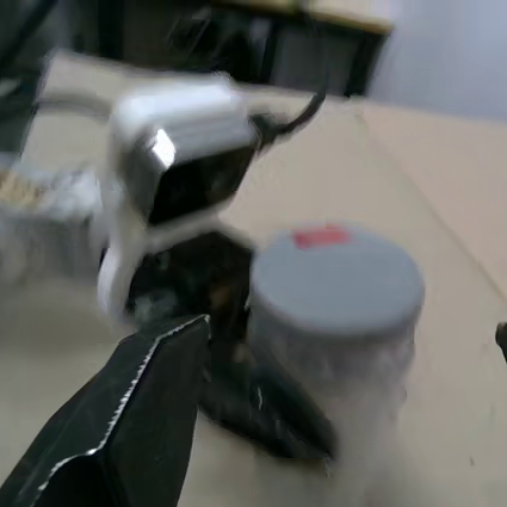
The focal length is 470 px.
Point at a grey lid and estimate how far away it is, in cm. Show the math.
Pixel: (340, 280)
Endpoints: (252, 281), (422, 281)
Span in pixels = 422 - 252 = 170 px
Real span ~ 4.3 cm
Distance from the camera = focal length * real span / span in pixels = 470 * 4.3 / 170 = 11.9 cm
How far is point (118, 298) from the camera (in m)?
0.181
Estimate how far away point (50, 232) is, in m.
0.215
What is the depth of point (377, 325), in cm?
10.8
